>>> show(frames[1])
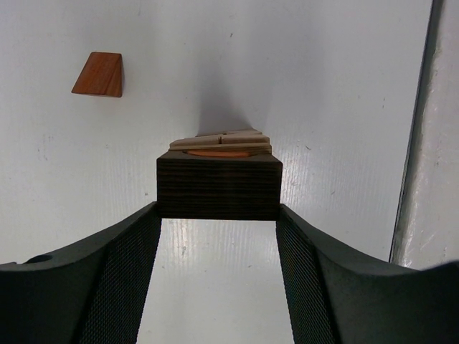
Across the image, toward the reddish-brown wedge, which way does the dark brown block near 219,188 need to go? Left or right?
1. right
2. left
2
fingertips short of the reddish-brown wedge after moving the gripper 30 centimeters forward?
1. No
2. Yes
1
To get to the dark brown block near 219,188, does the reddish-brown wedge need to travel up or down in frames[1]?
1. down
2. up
1
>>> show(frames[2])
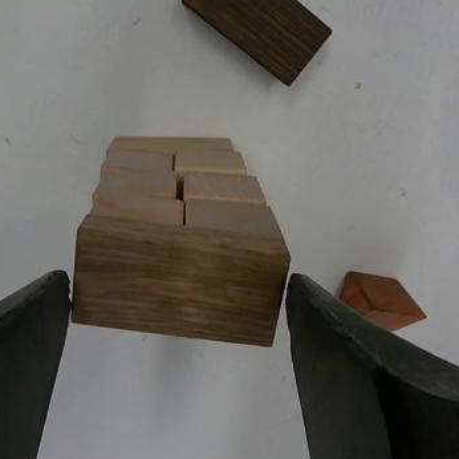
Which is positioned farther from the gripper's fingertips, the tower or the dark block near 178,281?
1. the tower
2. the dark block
1
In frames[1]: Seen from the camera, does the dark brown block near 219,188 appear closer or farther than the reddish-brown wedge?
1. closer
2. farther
1
